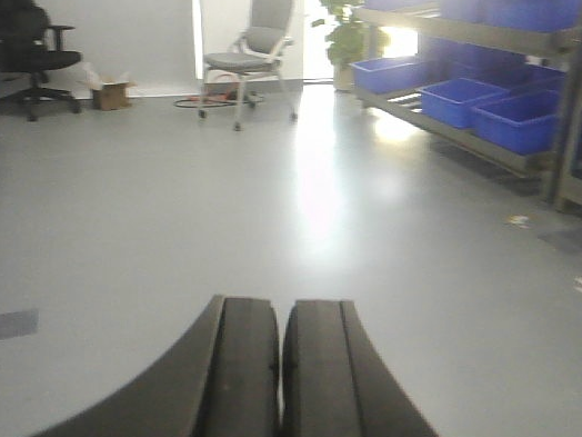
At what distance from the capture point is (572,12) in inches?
97.56

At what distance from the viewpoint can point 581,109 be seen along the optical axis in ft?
7.86

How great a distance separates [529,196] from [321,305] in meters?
2.84

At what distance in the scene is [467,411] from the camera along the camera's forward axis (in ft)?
4.62

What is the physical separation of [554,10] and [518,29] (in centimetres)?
16.1

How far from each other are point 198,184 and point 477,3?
5.431 ft

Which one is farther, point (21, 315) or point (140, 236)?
point (140, 236)

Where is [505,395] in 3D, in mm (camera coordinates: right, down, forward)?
(556, 458, 1470)

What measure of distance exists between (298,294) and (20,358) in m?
0.87

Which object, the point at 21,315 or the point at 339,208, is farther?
the point at 339,208

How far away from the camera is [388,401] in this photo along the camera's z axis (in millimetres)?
87

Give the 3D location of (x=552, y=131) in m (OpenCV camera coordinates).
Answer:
(1.203, -0.401, 2.594)

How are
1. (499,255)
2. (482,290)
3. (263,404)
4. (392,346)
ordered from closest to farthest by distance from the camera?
1. (263,404)
2. (392,346)
3. (482,290)
4. (499,255)

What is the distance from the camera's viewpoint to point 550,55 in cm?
245.7

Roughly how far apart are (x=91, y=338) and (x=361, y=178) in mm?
1719

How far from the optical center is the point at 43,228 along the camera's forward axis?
228.1 cm

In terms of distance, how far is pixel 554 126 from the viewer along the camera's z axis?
258.5 centimetres

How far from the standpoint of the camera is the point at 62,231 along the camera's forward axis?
7.423 feet

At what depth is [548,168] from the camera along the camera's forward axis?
2614 mm

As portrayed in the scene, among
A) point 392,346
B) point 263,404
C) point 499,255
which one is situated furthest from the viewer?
point 499,255

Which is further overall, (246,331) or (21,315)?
(21,315)

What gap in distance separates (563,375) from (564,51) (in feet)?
5.05

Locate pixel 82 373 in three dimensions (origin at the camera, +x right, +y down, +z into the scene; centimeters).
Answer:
(-56.1, 41.6, 147.6)
